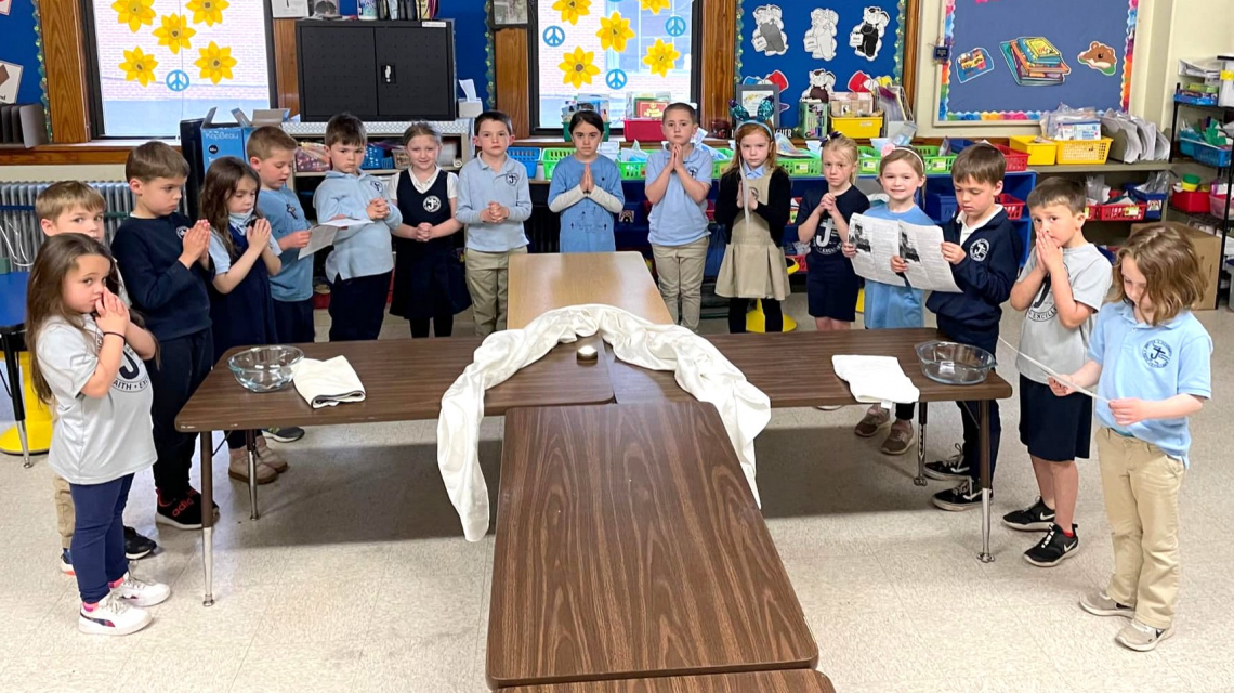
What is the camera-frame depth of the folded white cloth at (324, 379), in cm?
293.2
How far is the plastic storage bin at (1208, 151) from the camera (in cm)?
621.9
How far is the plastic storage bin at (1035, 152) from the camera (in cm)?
639.1
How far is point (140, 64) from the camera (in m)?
6.355
